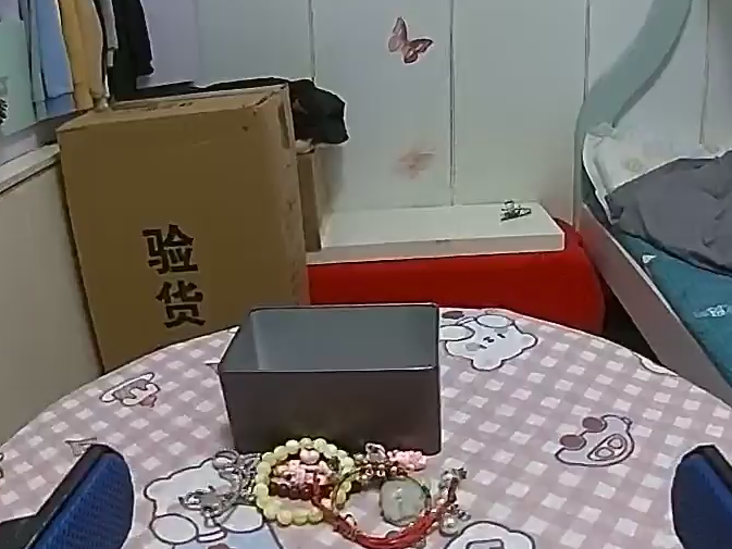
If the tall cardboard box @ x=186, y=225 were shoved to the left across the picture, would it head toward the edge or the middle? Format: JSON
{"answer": "the edge"}
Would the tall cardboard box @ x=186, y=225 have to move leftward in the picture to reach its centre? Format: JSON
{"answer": "no"}
